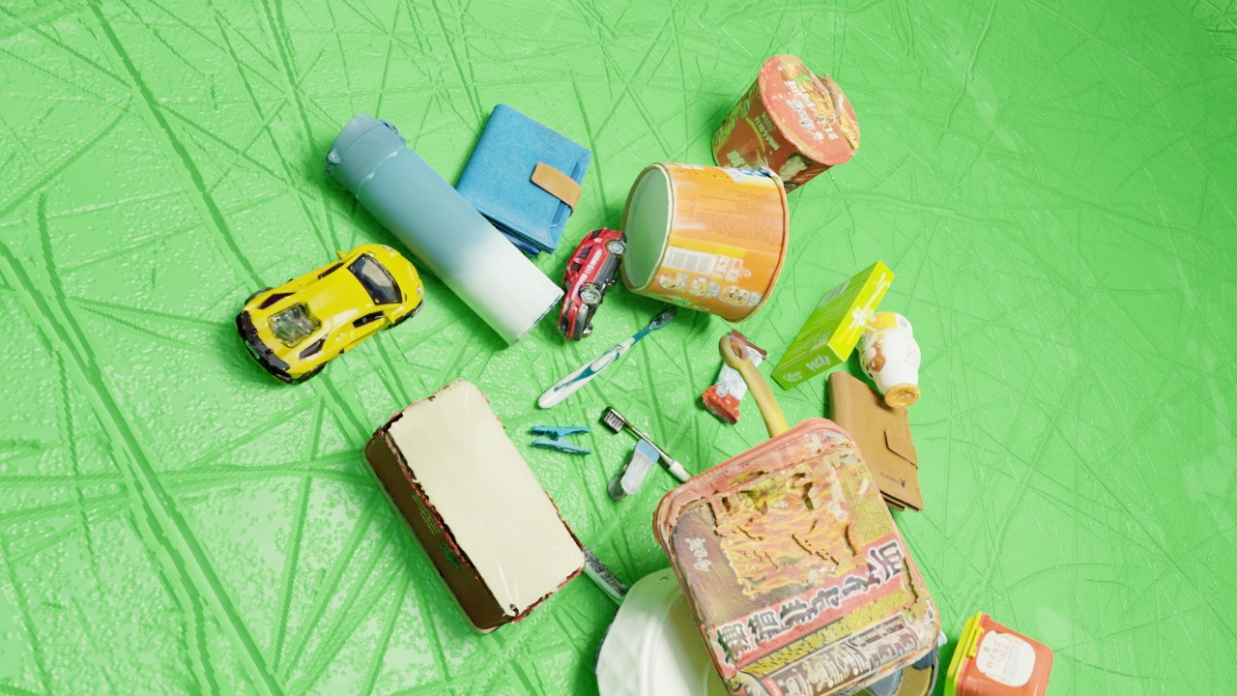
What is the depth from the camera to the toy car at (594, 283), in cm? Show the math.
Edge pixels: (605, 228), (571, 340)
Real size parallel to the image plane ~ 10.4 cm
Size in pixels = sqrt((605 - 571)**2 + (340 - 228)**2) = 117 px
Focal length ~ 890 px
Depth = focal length * real size / size in pixels = 890 * 10.4 / 117 = 79.1 cm
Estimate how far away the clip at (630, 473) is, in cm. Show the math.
Edge pixels: (651, 445), (615, 500)
Real size parallel to the image plane ~ 5.5 cm
Size in pixels = sqrt((651 - 615)**2 + (500 - 445)**2) = 66 px
Depth = focal length * real size / size in pixels = 890 * 5.5 / 66 = 74.2 cm
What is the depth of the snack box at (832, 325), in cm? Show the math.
Edge pixels: (880, 261), (792, 387)
Real size parallel to the image plane ~ 15.9 cm
Size in pixels = sqrt((880 - 792)**2 + (387 - 261)**2) = 154 px
Depth = focal length * real size / size in pixels = 890 * 15.9 / 154 = 91.9 cm
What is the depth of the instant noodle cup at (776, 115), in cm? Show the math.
Edge pixels: (797, 56), (720, 165)
Real size parallel to the image plane ~ 14.7 cm
Size in pixels = sqrt((797 - 720)**2 + (165 - 56)**2) = 133 px
Depth = focal length * real size / size in pixels = 890 * 14.7 / 133 = 98.4 cm
